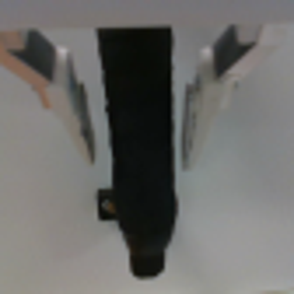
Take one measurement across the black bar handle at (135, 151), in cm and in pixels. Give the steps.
Physical size ≈ 2.7 cm
Endpoints: (114, 152), (173, 150)
Apparent size = √((173 - 114)² + (152 - 150)²) = 59 px
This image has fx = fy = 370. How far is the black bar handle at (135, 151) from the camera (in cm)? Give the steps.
Depth = focal length × physical size / apparent size = 370 × 2.7 / 59 = 16.9 cm
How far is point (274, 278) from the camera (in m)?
0.305
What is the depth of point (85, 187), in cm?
25.2
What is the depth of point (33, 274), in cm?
27.8
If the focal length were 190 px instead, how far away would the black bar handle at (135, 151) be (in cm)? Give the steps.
Depth = focal length × physical size / apparent size = 190 × 2.7 / 59 = 8.7 cm
